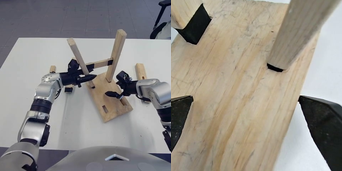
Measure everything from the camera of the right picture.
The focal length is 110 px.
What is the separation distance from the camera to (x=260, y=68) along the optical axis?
0.102 meters

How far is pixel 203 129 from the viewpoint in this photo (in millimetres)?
86

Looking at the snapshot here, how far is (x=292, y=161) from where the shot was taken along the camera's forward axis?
0.303 feet

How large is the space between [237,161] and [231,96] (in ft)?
0.168

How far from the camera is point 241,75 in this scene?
10.1 cm

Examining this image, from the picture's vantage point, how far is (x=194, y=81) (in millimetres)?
103

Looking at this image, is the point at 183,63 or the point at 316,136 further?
the point at 183,63

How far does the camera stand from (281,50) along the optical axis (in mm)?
91

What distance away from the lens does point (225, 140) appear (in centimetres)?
8.2

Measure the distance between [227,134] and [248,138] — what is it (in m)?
0.017

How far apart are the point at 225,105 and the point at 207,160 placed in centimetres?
4.5

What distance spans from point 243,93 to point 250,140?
0.125ft

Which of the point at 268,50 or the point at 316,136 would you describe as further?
the point at 268,50

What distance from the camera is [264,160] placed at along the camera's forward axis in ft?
0.250

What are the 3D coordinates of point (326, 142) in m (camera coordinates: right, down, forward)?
(0.042, 0.034, 0.067)

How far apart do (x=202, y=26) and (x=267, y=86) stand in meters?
0.103

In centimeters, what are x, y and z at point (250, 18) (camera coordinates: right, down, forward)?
(-0.7, -7.5, 12.6)

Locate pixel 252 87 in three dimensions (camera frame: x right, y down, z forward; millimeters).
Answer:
(-4, 2, 97)

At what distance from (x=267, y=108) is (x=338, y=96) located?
0.234ft

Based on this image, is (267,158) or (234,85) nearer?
(267,158)

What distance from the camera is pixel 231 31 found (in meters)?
0.120
